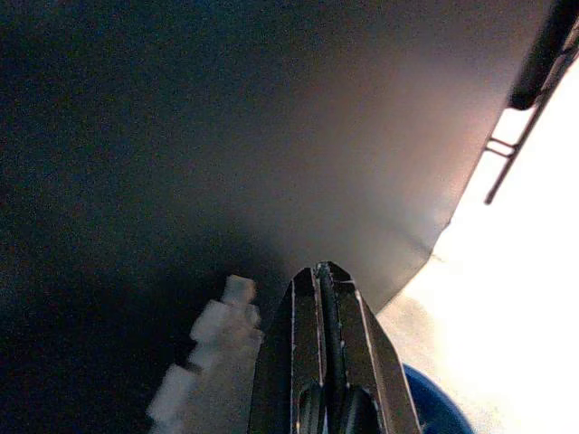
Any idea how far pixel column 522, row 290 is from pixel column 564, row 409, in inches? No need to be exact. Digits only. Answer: 10
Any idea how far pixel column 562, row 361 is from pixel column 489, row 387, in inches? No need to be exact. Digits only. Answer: 7
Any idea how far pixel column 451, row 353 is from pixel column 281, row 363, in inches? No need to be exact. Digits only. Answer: 31
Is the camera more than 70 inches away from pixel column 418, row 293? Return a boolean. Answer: False
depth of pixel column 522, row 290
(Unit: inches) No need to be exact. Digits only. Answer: 33
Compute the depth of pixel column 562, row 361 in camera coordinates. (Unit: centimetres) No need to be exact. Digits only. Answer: 74
